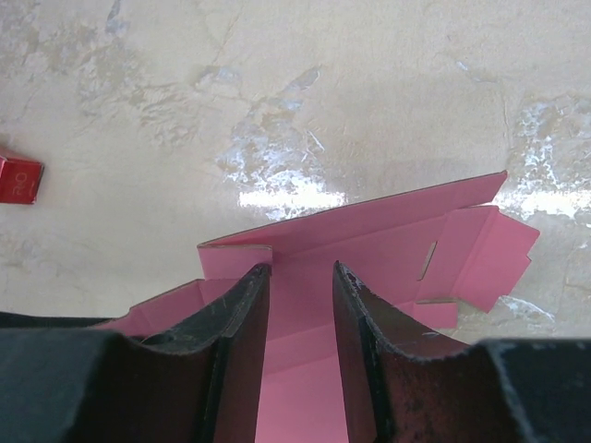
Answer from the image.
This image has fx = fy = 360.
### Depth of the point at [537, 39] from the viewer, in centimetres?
23.2 centimetres.

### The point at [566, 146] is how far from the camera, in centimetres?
22.4 centimetres.

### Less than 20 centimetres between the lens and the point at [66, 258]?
No.

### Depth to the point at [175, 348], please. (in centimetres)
6.8 centimetres.

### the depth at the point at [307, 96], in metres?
0.290 metres.

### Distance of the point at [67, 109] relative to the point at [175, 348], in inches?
16.9 inches.

